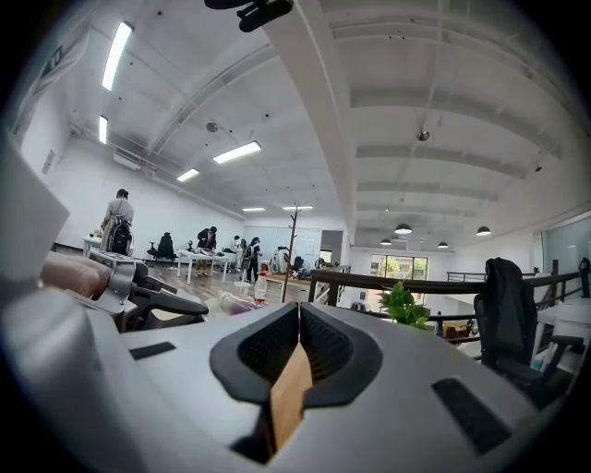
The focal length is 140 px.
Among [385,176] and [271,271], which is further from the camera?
[385,176]

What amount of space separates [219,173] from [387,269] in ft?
26.526

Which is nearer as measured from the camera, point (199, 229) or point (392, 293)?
point (392, 293)

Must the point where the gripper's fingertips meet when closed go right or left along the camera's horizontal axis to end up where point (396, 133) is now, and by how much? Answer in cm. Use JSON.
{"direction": "right", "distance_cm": 197.9}

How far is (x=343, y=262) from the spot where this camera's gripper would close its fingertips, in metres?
5.719

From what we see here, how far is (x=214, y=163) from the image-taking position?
391.3cm

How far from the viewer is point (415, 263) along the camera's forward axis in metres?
5.425

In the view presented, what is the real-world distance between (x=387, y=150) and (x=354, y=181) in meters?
1.486

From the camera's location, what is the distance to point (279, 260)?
2.246 meters

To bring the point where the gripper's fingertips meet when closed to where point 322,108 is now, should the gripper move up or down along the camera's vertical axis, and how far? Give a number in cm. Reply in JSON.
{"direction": "up", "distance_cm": 97.1}

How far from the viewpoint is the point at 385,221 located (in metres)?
5.860

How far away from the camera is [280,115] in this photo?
86.98 inches

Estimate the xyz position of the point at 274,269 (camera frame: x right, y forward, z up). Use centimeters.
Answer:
(-39.0, 223.5, -56.3)

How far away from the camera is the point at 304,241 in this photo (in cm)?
585.6

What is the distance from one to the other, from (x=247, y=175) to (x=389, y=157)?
4.405 meters

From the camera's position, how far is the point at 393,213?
5.081m

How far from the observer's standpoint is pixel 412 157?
2440mm

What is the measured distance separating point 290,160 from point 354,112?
209.3 cm

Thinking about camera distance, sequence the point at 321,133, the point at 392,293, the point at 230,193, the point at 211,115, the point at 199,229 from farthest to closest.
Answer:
the point at 230,193
the point at 199,229
the point at 211,115
the point at 321,133
the point at 392,293

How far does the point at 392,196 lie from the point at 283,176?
377.1 cm

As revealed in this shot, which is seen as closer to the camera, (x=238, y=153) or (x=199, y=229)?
(x=238, y=153)

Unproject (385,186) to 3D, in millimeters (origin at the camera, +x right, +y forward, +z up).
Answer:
(2767, 3893, 1557)

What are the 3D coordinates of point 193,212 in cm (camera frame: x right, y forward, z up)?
(-440.0, 501.3, 92.7)

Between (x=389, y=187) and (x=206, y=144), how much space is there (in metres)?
5.564

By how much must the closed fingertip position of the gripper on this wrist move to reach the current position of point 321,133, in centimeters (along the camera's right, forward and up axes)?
(20.7, 92.9, 92.4)

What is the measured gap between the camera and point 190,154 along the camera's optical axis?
3.406 meters

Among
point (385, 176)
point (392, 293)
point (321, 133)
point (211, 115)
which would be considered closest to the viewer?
point (392, 293)
